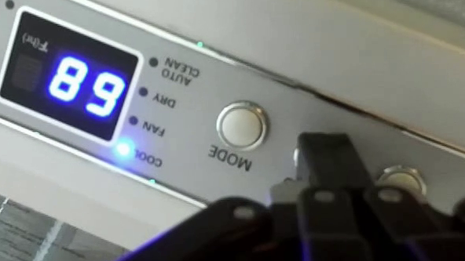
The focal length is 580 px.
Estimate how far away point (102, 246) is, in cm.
23.0
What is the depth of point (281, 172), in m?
0.179
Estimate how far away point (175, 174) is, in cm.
18.4
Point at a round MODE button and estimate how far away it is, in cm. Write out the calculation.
Pixel: (243, 125)
Opposite edges: (220, 114), (265, 136)
Size in the image = √((265 - 220)² + (136 - 114)²) = 50 px
Real size ≈ 1.5 cm
Distance = focal length × real size / size in the image = 580 × 1.5 / 50 = 17.4 cm
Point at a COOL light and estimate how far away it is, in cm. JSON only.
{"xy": [122, 150], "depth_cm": 18.5}
